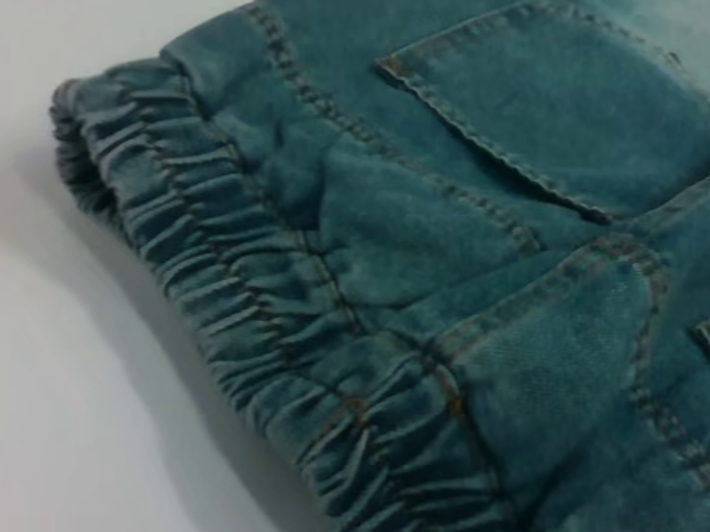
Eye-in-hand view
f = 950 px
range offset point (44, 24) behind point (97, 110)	5.3 centimeters
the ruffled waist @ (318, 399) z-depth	25.3 centimeters
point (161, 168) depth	29.0 centimeters
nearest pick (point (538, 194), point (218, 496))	Point (218, 496)
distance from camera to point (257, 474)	25.7 centimeters
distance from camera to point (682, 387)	27.8 centimeters
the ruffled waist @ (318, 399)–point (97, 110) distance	11.3 centimeters
